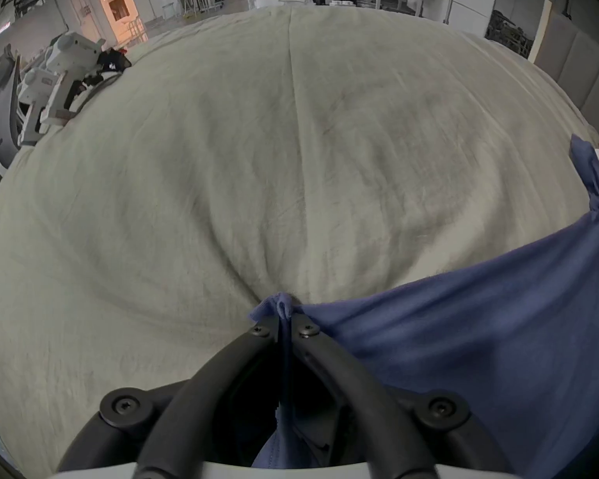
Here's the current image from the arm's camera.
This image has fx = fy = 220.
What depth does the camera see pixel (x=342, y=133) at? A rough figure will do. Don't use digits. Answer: fourteen centimetres
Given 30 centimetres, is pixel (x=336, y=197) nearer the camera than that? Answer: yep
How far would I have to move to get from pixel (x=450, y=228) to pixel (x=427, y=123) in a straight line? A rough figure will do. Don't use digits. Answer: ten centimetres
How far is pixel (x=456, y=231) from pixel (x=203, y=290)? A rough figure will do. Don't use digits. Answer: fourteen centimetres
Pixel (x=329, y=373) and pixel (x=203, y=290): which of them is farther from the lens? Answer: pixel (x=203, y=290)
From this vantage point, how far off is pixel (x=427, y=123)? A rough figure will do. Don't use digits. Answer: fourteen centimetres
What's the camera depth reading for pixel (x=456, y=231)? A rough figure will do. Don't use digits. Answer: eleven centimetres
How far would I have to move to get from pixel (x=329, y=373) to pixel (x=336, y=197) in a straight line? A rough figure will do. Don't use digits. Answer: nine centimetres
